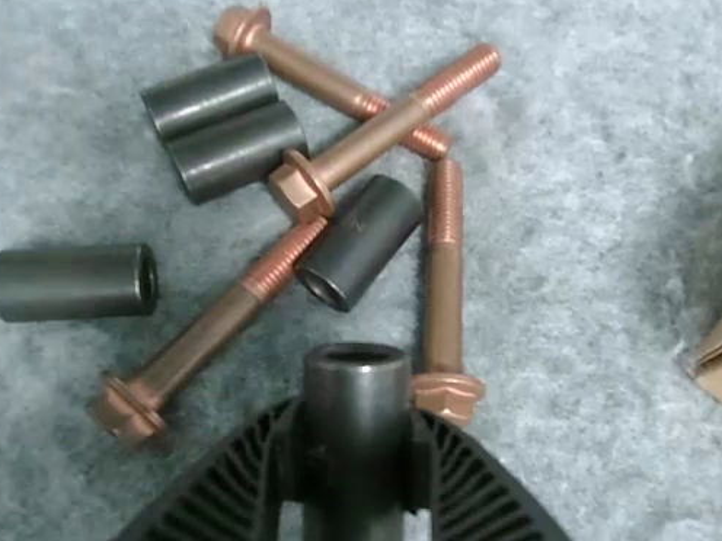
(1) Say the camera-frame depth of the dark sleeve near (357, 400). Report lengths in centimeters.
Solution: 11.2 centimeters
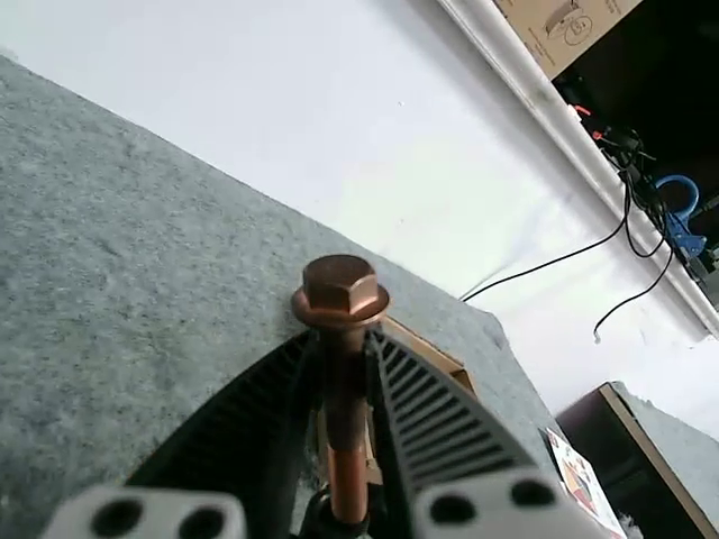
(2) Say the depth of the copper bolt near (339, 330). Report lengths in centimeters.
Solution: 11.1 centimeters
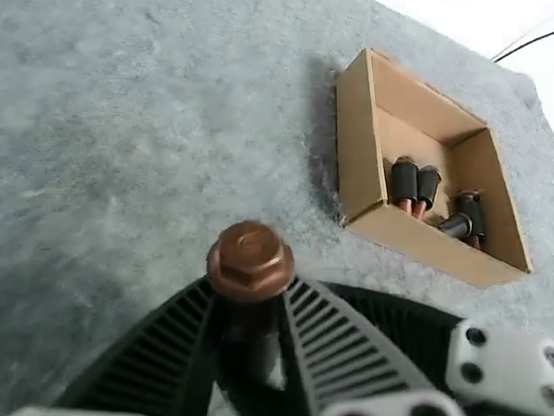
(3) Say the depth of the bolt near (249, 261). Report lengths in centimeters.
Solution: 11.3 centimeters
